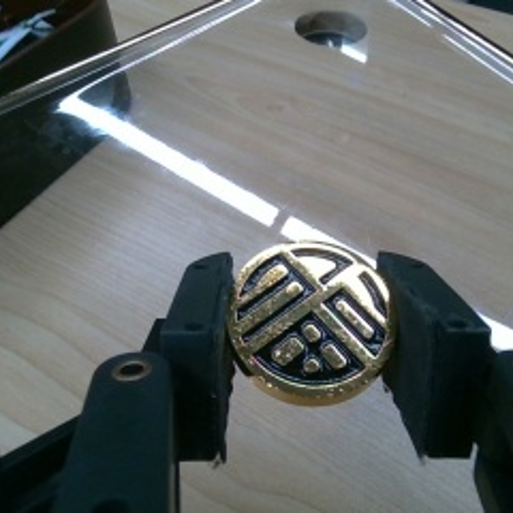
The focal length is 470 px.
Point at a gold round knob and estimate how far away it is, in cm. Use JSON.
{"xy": [311, 325], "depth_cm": 8.8}
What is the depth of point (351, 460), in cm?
15.7
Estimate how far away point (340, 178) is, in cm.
23.6
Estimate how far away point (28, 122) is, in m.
0.206
